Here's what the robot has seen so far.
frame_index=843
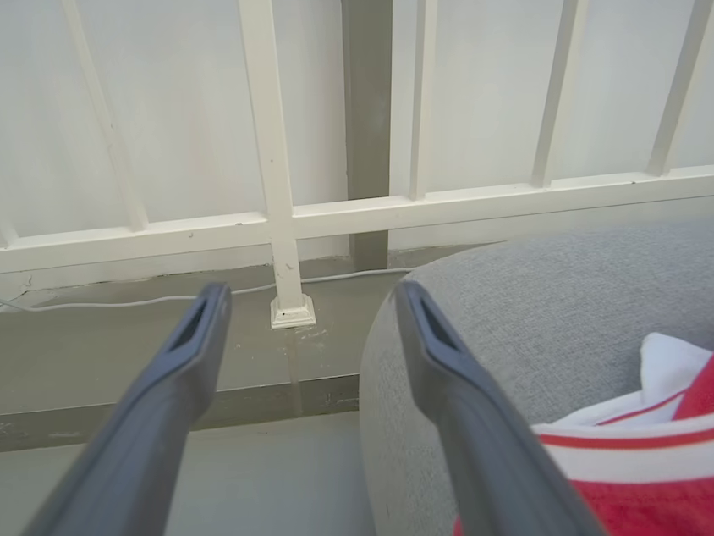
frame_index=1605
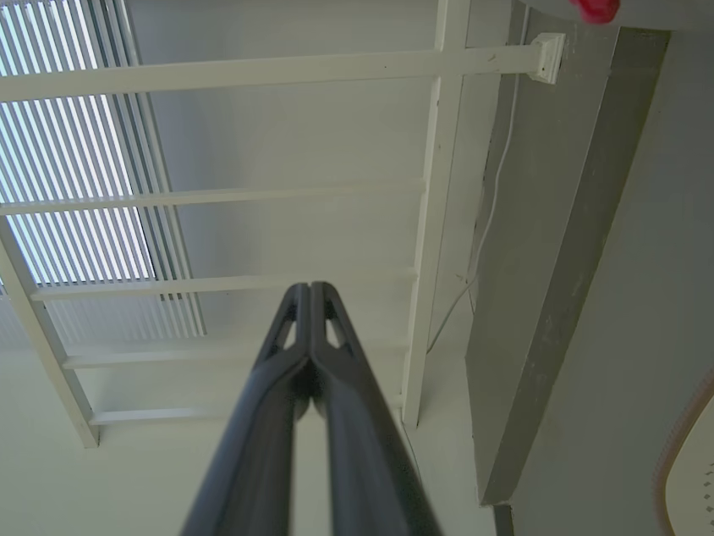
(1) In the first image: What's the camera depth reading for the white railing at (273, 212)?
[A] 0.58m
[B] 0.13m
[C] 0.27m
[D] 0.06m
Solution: A
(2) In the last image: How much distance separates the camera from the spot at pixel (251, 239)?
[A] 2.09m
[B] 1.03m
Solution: B
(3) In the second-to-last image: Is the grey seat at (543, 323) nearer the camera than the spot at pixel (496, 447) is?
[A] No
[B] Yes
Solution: A
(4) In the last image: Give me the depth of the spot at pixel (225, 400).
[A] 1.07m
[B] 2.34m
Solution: A
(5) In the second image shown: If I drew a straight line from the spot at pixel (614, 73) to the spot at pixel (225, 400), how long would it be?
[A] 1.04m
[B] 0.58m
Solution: A
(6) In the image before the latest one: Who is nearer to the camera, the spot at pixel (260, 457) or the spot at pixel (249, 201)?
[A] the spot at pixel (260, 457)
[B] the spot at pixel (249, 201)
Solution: A
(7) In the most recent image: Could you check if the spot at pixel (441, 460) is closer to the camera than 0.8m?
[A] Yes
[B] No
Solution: B
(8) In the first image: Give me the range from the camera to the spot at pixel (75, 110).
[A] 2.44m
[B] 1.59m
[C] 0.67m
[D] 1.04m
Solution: C
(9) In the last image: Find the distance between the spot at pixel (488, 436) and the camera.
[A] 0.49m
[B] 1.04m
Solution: B
